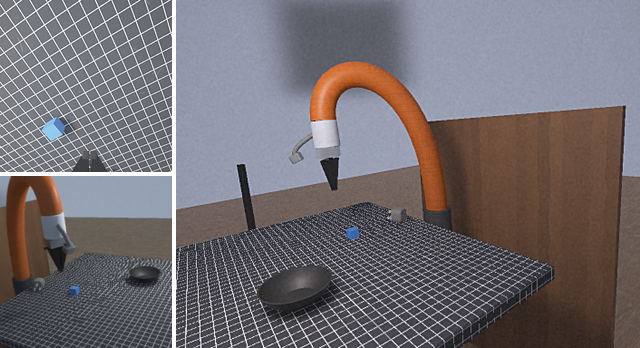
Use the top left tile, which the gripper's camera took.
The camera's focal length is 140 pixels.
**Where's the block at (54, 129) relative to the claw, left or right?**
Confirmed: left.

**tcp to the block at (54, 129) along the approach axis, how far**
10.3 centimetres along the approach axis.

